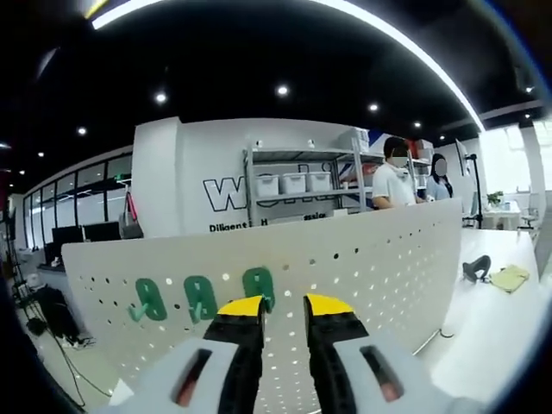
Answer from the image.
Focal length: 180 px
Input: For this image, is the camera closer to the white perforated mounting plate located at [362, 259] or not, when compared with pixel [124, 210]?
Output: Yes.
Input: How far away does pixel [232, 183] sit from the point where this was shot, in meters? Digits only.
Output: 2.515
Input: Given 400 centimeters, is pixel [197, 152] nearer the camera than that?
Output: Yes.
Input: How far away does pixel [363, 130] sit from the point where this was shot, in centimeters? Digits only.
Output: 255.4
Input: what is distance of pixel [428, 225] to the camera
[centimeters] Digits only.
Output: 21.7
